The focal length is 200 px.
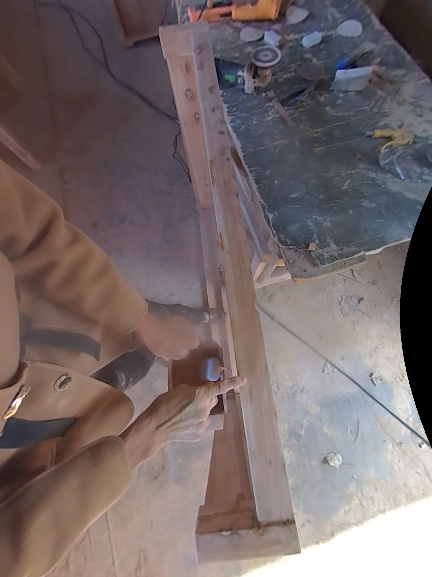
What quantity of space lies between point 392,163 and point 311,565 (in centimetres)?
179.0

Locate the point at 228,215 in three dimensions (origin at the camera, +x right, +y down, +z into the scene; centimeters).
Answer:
(2.9, -16.4, 45.2)

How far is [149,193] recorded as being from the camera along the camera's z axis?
4.792 feet

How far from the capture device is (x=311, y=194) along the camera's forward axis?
2.084 ft

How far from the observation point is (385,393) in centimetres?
107.8

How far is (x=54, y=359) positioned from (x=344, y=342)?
1323mm

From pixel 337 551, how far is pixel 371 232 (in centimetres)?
155.2

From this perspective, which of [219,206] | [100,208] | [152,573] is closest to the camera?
[219,206]

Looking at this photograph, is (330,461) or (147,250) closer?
(330,461)

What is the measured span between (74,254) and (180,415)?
27.9 cm

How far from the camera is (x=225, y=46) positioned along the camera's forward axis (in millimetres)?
822

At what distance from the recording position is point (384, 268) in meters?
1.241

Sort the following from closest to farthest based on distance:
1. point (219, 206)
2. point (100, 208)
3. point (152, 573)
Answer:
point (219, 206) → point (152, 573) → point (100, 208)

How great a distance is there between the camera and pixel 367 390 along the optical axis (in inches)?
42.91

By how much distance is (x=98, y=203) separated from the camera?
1500 millimetres

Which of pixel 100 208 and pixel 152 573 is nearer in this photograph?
pixel 152 573

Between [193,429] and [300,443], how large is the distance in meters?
1.050

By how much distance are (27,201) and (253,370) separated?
403mm

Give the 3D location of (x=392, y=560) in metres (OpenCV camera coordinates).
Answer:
(0.848, 1.305, 0.965)

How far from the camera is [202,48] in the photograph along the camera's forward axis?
0.588 metres

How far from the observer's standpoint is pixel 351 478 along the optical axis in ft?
3.258

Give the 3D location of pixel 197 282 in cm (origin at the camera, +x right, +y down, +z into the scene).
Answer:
(-12.1, -3.9, 131.2)
